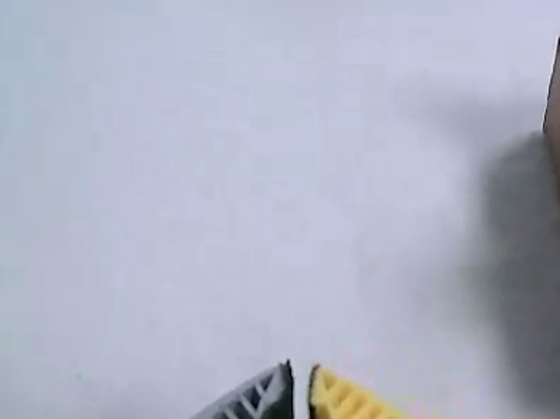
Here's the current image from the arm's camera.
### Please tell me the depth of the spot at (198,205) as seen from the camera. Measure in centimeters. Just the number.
26.1

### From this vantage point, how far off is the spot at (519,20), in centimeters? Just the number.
28.8

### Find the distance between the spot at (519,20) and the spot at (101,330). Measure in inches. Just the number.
8.7

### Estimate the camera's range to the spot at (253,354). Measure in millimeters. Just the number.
222

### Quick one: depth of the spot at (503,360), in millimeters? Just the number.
206

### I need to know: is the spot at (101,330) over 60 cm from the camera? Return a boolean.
false

